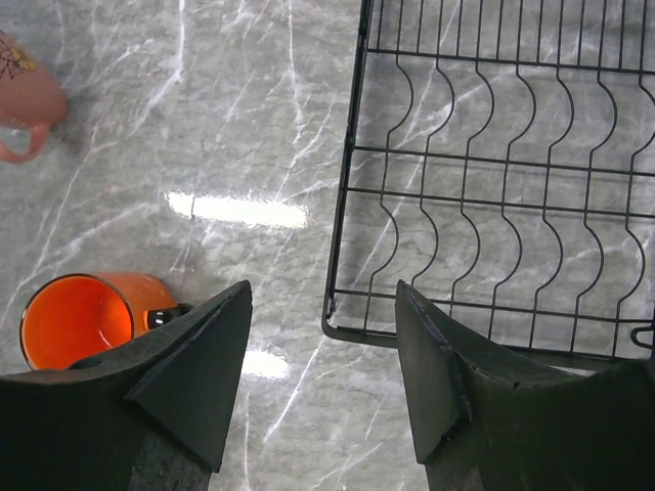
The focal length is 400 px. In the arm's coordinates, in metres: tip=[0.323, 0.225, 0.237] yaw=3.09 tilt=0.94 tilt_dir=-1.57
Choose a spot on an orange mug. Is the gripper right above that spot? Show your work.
Orange mug: pixel (82, 317)
Going straight down, the gripper lands at: (349, 278)
Offset right in the image ≈ -0.231 m
Offset up in the image ≈ -0.034 m
Image right, in the arm's axes = (cos(yaw), sin(yaw)) = (cos(3.09), sin(3.09)) = (-0.999, 0.052)
Image up, in the arm's axes = (-sin(yaw), cos(yaw)) = (-0.052, -0.999)
Move = offset right × image right + offset up × image up = -0.231 × (-0.999, 0.052) + (-0.034) × (-0.052, -0.999) = (0.233, 0.022) m
Target = tip + move = (0.323, 0.225) + (0.233, 0.022) = (0.556, 0.247) m
Length of the move = √(0.233² + 0.022²) = 0.234 m
Lined up (within 0.02 m)? 0.234 ≥ 0.02, so no
